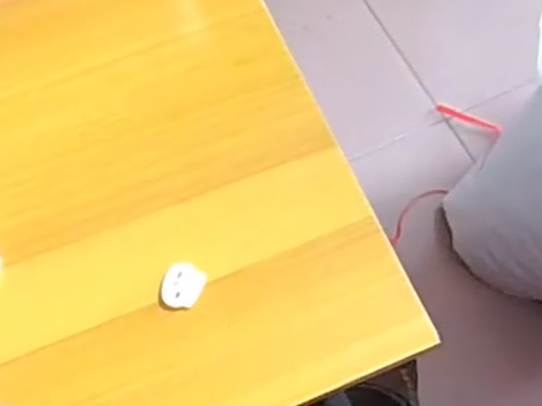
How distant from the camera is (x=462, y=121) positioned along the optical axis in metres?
1.006

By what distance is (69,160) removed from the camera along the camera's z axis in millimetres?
413

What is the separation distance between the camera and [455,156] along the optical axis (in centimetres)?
93.2

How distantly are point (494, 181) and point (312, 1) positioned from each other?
1.351ft

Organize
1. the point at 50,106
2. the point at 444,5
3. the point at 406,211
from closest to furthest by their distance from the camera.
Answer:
the point at 50,106
the point at 406,211
the point at 444,5

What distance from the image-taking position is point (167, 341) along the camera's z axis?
369 mm

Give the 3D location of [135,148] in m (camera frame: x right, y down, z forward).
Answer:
(-0.076, -0.031, 0.417)

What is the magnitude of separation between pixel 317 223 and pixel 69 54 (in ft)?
0.601

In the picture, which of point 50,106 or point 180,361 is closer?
point 180,361

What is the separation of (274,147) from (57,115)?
0.416ft

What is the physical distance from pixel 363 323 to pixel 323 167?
0.089m

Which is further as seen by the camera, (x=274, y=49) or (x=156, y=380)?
(x=274, y=49)

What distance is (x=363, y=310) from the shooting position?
1.207 feet

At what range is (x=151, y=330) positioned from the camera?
0.372 m

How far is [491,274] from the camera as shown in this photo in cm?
83.8

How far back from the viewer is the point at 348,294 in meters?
0.373

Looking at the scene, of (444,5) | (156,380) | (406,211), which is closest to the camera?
(156,380)

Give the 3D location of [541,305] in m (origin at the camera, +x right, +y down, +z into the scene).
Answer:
(0.306, 0.116, 0.833)

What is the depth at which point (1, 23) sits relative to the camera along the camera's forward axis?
457 millimetres

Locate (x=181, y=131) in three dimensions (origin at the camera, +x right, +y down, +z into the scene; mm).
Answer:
(-51, -41, 421)

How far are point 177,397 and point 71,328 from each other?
0.066 m

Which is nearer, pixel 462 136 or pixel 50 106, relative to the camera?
pixel 50 106
